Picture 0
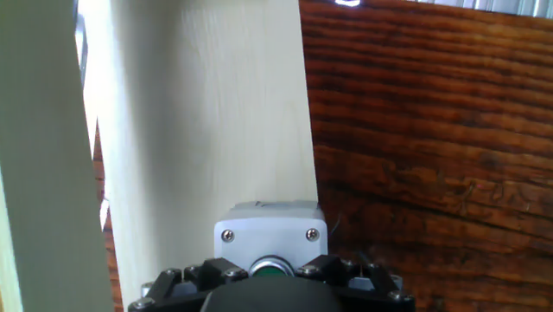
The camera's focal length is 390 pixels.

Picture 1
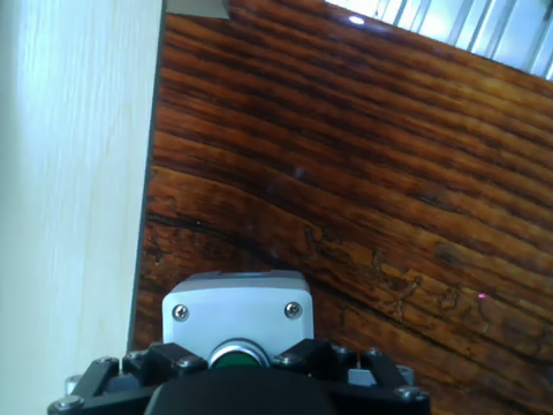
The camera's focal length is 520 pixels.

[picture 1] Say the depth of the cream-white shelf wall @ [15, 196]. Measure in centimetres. 30.6 cm.
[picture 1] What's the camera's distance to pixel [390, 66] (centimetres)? 54.3 cm.
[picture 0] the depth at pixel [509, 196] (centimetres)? 34.4 cm.
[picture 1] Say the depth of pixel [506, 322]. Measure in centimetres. 55.8 cm.
